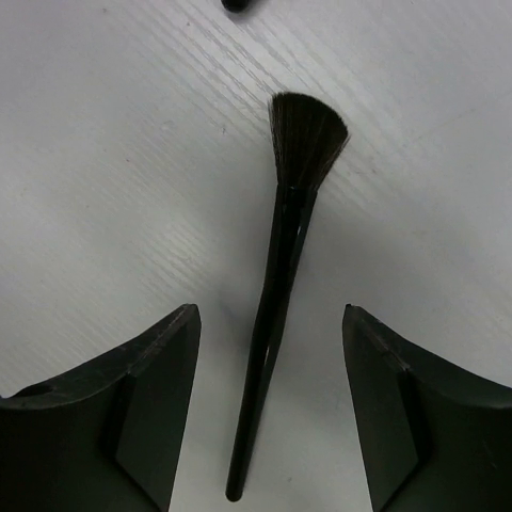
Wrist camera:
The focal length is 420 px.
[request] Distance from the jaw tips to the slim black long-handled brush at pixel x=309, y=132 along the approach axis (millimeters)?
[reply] 48mm along the approach axis.
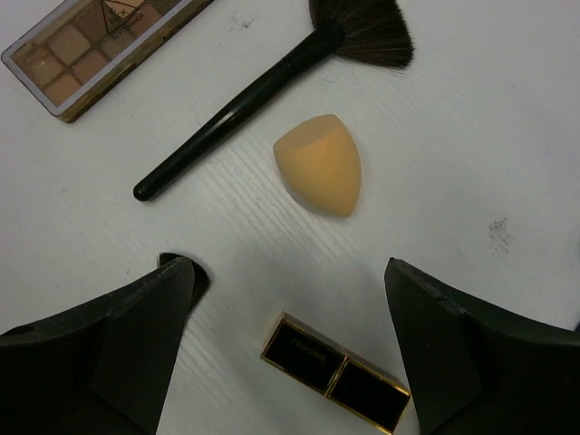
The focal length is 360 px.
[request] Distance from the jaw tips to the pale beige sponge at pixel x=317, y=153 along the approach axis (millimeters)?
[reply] 53mm along the approach axis.
